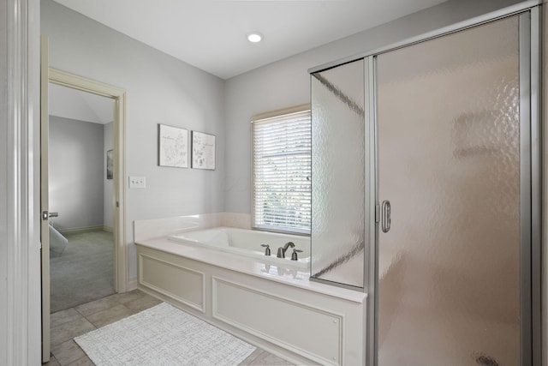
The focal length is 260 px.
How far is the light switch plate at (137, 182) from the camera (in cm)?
267.9
